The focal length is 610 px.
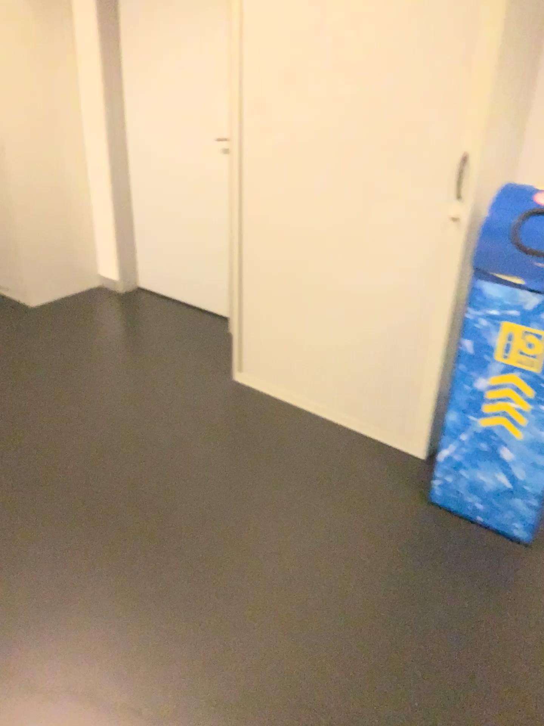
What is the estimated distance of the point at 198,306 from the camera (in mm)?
3691

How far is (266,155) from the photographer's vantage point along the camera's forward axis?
2.38m

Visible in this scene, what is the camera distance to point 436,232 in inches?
81.1

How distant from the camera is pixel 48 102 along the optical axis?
3342mm

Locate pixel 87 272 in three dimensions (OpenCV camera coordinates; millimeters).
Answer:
(-1179, -533, 3934)

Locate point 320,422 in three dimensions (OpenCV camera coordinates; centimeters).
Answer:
(21, 29, 263)

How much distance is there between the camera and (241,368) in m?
2.89

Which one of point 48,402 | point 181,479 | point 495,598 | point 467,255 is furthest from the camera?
point 48,402

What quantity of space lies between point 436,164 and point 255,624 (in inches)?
59.4

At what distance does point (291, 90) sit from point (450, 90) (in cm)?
60

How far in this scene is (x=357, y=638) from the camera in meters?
1.67

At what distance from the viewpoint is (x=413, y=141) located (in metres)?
2.00

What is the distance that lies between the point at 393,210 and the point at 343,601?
1.29 meters

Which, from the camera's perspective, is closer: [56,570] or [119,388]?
[56,570]

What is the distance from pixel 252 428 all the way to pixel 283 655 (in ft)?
3.56

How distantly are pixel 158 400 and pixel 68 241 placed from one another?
59.9 inches

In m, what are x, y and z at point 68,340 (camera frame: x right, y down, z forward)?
(-1.09, -0.08, 3.27)

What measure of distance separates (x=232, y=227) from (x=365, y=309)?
68 centimetres

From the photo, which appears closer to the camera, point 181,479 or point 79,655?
point 79,655

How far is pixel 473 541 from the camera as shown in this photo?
79.8 inches

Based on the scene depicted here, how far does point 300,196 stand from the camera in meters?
2.35

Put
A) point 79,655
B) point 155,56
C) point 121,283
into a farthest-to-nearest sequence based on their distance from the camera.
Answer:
point 121,283 → point 155,56 → point 79,655

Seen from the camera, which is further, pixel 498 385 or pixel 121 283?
pixel 121 283
